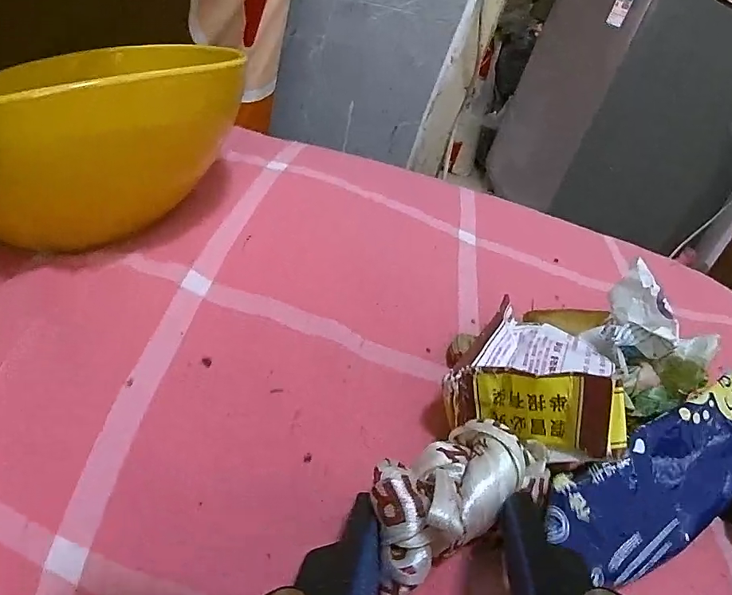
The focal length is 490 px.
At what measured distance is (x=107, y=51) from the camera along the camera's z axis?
8.33 inches

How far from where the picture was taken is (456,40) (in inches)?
22.37

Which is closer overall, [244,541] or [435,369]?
[244,541]

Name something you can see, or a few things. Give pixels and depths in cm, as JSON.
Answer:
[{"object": "ribbon wad", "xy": [457, 492], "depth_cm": 10.4}]

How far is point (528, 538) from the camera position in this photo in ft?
0.296

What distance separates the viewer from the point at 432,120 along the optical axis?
646mm

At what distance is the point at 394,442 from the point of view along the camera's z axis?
0.470 feet

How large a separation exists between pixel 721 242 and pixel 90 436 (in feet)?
4.245

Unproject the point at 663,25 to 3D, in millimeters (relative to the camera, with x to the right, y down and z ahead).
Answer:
(582, -616, 781)

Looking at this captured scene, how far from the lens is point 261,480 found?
12.1 cm

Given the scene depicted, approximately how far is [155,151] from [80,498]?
110mm

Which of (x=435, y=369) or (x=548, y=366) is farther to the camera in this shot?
(x=435, y=369)

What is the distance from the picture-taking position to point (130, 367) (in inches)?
5.31

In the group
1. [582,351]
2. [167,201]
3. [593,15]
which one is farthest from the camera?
[593,15]

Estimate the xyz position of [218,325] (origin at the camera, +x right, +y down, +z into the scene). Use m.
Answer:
(-0.049, 0.008, 0.158)

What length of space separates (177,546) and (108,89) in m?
0.126

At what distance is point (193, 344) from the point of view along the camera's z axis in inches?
5.88

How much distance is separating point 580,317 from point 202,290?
0.483ft
